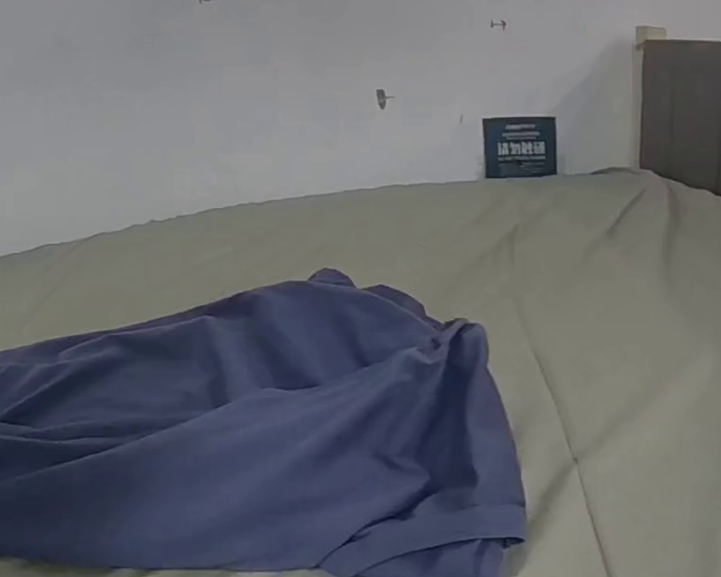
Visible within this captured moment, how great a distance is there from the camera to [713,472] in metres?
0.294

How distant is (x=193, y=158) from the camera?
115.8 cm

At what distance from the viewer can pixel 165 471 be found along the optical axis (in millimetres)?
267

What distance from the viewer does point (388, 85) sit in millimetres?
1128

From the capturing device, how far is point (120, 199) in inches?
46.39

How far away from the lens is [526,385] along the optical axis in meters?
0.402

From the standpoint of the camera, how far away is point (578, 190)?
89.6cm

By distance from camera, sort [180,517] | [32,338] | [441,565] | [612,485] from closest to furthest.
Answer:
[441,565], [180,517], [612,485], [32,338]

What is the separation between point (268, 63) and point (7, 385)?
3.049 feet

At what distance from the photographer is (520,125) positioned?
117.0 cm

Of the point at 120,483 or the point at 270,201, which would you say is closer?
the point at 120,483

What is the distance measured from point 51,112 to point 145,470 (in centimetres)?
114.5

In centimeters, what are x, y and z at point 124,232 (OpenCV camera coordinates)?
(-48.3, -12.9, 103.2)

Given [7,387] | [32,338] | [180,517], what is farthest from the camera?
[32,338]

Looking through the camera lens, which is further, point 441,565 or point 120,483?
point 120,483

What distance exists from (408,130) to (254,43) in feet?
1.265

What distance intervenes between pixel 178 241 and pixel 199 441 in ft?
2.253

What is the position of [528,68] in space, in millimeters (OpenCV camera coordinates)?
(374, -509, 1120)

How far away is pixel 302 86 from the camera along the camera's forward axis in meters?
1.117

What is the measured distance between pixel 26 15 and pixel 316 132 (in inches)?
29.51

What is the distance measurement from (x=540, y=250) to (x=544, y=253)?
1.4cm

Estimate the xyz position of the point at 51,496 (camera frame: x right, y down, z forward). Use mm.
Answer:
(-187, 117, 265)

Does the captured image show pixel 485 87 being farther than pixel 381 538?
Yes
